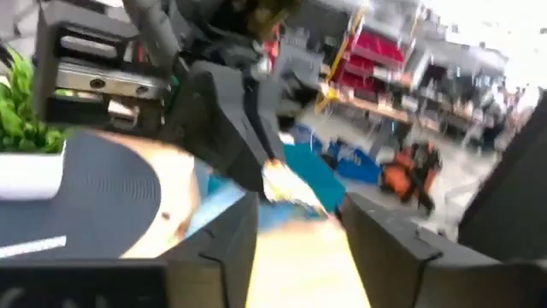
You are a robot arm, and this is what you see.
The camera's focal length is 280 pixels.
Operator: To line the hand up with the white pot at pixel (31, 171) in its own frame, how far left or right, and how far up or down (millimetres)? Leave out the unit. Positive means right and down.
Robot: (-285, 69)
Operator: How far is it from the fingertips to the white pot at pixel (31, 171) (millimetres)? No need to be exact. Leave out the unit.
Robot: 347
